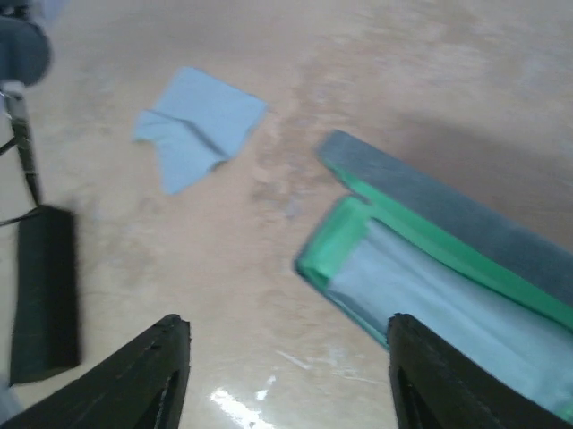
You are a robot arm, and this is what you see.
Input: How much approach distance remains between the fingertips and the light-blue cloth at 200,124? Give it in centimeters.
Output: 26.6 cm along the approach axis.
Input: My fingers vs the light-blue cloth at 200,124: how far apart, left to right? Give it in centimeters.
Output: Roughly 8.7 cm left.
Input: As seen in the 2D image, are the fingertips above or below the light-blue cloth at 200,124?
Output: The fingertips appear below the light-blue cloth at 200,124 in the 2D image.
